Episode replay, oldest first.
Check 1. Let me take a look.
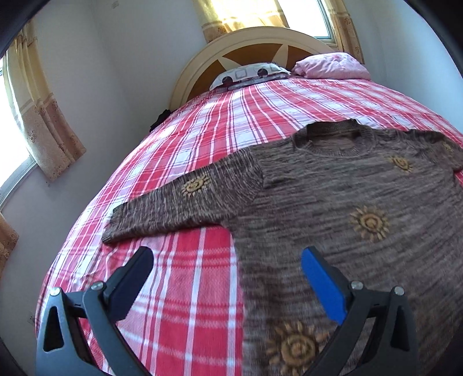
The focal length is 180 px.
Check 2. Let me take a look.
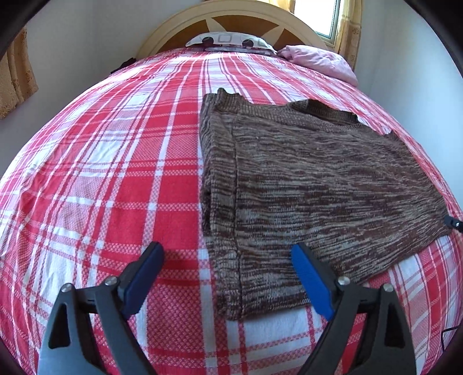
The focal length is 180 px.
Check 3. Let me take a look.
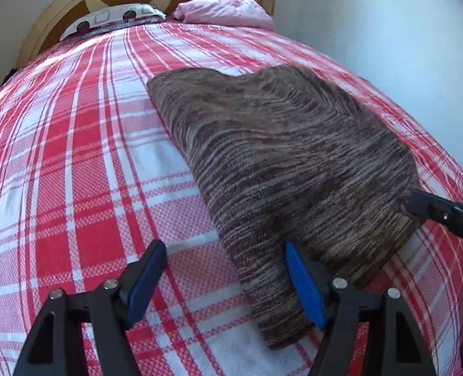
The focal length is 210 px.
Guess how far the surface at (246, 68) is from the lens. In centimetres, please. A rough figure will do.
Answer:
The distance between the camera and the surface at (246, 68) comes out to 34 centimetres.
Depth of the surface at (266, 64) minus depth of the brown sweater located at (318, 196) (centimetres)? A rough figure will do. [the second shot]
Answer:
The depth of the surface at (266, 64) minus the depth of the brown sweater located at (318, 196) comes out to 49 centimetres.
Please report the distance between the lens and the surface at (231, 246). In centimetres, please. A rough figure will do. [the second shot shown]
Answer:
The surface at (231, 246) is at a depth of 11 centimetres.
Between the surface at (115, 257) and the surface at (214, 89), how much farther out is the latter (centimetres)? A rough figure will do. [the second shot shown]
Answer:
How much farther the surface at (214, 89) is than the surface at (115, 257) from the camera: 19 centimetres.
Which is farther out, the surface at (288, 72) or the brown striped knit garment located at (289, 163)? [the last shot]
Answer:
From the camera's viewpoint, the farther of the surface at (288, 72) and the brown striped knit garment located at (289, 163) is the surface at (288, 72).
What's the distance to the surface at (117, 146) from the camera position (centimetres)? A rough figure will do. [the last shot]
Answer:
The distance between the lens and the surface at (117, 146) is 17 centimetres.
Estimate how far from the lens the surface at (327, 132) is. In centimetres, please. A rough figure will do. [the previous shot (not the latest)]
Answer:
The range from the camera to the surface at (327, 132) is 20 centimetres.
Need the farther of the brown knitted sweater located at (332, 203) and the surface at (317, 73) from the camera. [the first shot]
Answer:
Between the surface at (317, 73) and the brown knitted sweater located at (332, 203), the one that lies farther from the camera is the surface at (317, 73).
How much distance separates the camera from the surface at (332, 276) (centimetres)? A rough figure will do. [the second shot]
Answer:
The distance between the camera and the surface at (332, 276) comes out to 7 centimetres.
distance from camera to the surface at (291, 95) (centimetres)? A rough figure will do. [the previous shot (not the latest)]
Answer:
The camera is separated from the surface at (291, 95) by 31 centimetres.
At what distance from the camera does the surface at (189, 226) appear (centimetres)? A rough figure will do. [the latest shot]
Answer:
From where the picture was taken, the surface at (189, 226) is about 13 centimetres away.
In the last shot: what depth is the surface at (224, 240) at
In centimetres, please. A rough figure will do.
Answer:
The surface at (224, 240) is at a depth of 11 centimetres.
